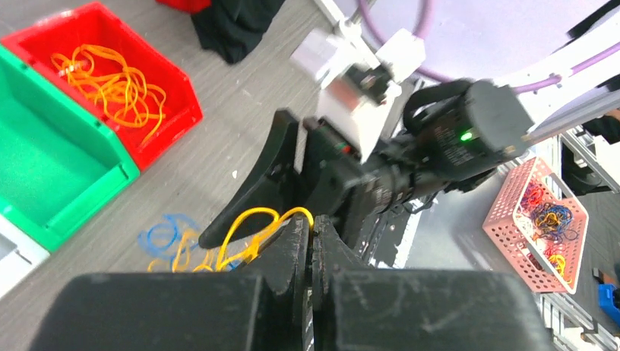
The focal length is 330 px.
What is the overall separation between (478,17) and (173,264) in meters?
0.748

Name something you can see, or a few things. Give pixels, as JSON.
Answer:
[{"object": "orange-yellow cable", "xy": [250, 218]}]

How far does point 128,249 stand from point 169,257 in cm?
4.7

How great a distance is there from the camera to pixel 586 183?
4.713 feet

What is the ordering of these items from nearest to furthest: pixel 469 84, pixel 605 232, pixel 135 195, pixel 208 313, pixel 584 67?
pixel 208 313, pixel 469 84, pixel 584 67, pixel 135 195, pixel 605 232

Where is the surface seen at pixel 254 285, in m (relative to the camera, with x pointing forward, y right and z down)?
(0.036, -0.006, 0.012)

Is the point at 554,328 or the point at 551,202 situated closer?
the point at 554,328

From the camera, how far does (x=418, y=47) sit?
16.9 centimetres

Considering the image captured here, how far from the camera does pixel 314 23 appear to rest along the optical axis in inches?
28.56

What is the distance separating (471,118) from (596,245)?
151.92 inches

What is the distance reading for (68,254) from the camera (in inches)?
14.10

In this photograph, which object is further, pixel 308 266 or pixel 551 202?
pixel 551 202

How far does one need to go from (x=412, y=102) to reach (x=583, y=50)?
188 mm

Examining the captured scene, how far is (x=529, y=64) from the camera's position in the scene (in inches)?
27.80

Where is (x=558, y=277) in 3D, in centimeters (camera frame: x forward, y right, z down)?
(65.8, 50.7, 20.9)

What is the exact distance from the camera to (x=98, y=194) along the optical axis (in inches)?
14.14

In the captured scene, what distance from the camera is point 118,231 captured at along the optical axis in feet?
1.281

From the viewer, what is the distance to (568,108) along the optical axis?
2.404ft
